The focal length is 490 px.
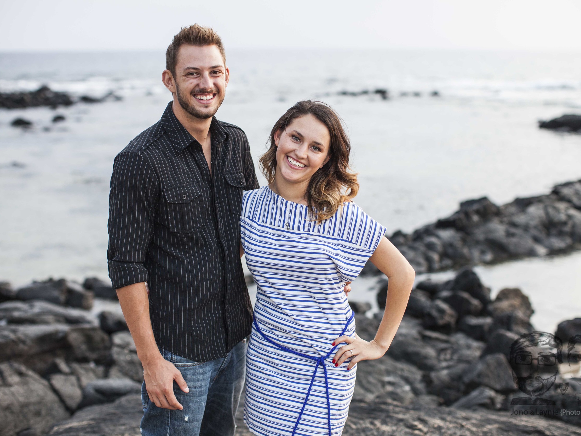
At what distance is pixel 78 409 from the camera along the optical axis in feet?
15.7

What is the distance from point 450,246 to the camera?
397 inches

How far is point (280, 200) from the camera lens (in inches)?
93.1

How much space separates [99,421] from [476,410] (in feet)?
9.71

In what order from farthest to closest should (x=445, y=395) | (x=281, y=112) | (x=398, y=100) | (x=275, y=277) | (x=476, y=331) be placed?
(x=398, y=100) → (x=281, y=112) → (x=476, y=331) → (x=445, y=395) → (x=275, y=277)

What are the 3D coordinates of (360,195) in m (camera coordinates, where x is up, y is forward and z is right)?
(0.61, 13.36, 1.90)

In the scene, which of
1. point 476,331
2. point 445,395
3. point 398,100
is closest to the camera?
point 445,395

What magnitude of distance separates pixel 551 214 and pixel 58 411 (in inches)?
422

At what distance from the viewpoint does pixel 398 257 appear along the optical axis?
2.30 m

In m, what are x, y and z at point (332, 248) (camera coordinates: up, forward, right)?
(-0.14, 2.20, 0.19)

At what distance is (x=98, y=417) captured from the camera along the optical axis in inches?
150

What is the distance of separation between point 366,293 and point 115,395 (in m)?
4.57

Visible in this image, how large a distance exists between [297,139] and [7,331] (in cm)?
470

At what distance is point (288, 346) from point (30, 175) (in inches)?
633

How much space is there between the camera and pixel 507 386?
4.94m

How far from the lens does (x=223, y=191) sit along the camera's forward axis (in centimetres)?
246

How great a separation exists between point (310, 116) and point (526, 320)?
221 inches

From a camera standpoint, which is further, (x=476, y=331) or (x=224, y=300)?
(x=476, y=331)

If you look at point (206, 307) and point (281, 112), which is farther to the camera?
point (281, 112)

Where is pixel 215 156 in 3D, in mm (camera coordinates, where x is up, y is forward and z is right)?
(307, 2476, -378)

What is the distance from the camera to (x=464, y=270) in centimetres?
780

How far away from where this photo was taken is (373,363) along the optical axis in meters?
5.55
